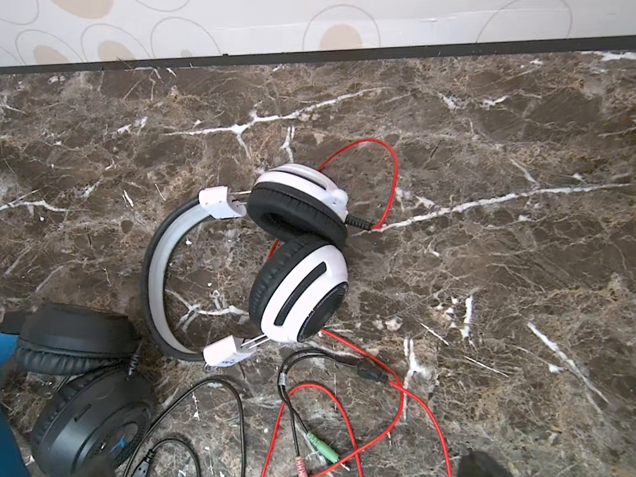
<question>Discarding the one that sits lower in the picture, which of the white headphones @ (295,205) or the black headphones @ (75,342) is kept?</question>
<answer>The white headphones.</answer>
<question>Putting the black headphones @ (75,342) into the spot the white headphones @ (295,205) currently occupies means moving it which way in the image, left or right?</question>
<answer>Right.</answer>
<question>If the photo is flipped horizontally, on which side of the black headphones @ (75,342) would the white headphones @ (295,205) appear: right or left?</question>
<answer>Left.</answer>
